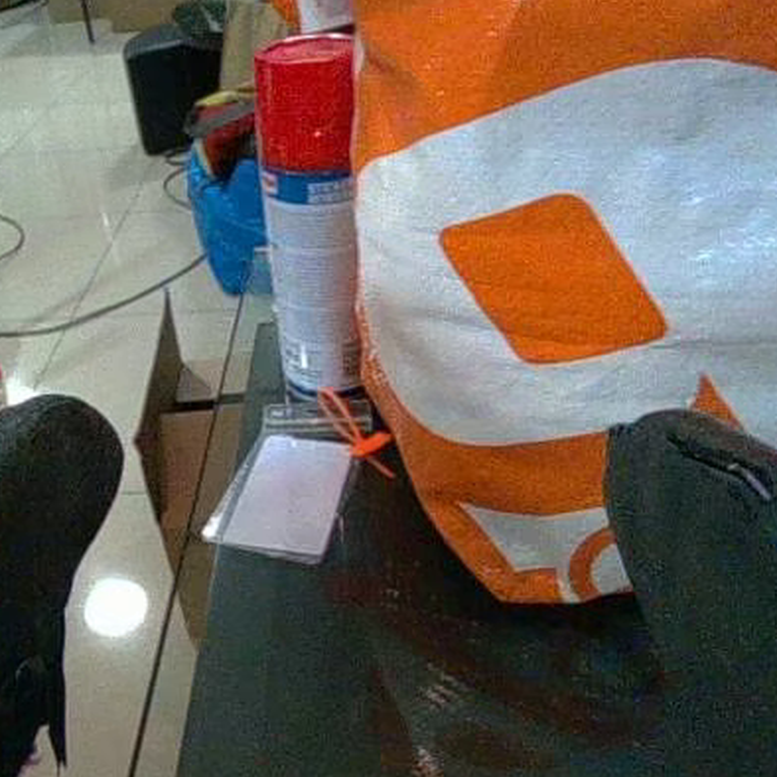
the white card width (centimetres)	5.1
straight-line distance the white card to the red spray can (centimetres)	14.1
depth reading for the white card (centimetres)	39.5
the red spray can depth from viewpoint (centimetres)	38.0
